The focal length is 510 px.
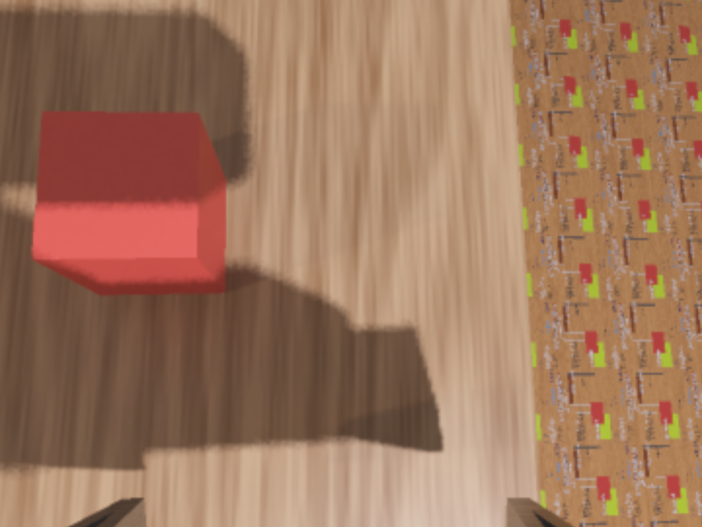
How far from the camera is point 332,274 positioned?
0.156m

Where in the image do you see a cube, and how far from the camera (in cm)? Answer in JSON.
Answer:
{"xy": [131, 203], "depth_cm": 12.1}

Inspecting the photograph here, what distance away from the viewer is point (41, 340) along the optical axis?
146 millimetres

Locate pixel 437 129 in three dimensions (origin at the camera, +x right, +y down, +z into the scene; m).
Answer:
(0.029, -0.042, 0.173)

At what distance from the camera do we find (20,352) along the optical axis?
0.144 meters

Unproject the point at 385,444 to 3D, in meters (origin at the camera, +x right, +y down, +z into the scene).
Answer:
(0.010, 0.053, 0.143)

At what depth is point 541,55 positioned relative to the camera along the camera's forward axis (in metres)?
1.268

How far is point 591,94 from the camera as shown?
1.247 m

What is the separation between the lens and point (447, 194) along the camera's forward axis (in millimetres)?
166

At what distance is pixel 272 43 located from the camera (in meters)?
0.178

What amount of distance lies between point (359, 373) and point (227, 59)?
0.109 m

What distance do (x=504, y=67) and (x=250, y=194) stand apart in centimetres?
9.6

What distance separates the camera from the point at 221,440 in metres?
0.141
